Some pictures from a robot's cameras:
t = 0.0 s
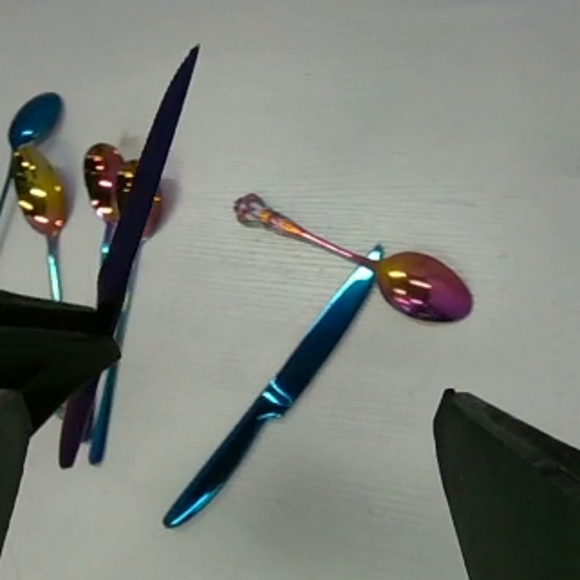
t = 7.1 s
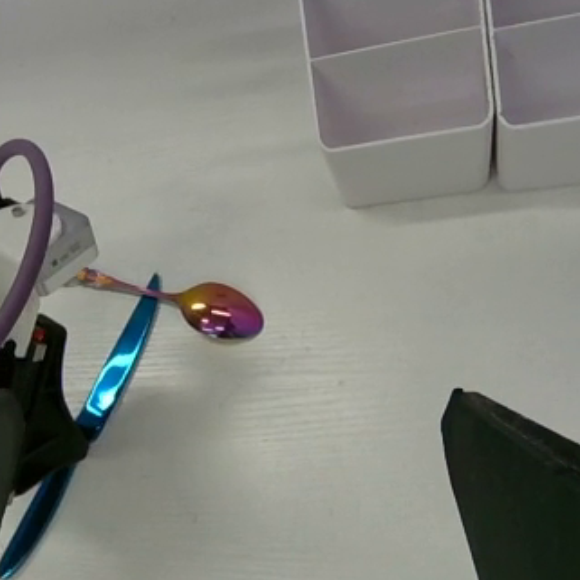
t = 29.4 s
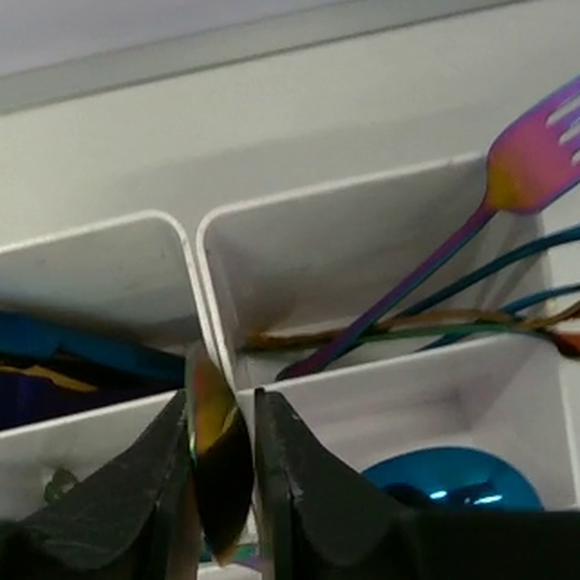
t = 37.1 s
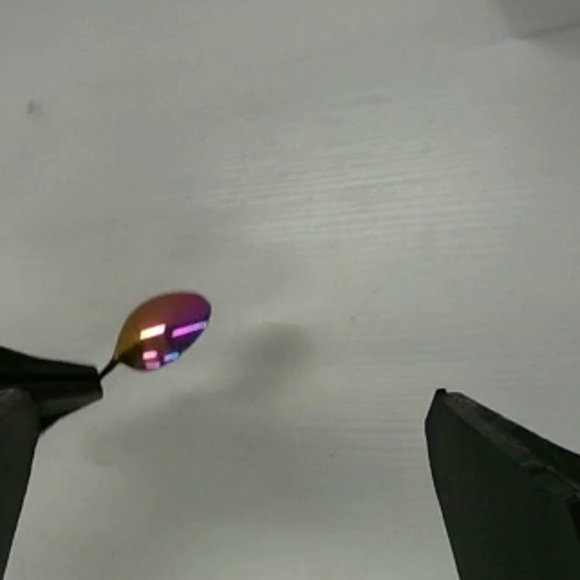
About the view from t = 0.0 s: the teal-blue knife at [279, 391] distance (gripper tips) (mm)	281
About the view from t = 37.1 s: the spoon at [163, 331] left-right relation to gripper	left
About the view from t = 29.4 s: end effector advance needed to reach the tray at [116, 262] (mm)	71
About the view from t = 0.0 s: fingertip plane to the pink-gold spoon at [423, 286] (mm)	182
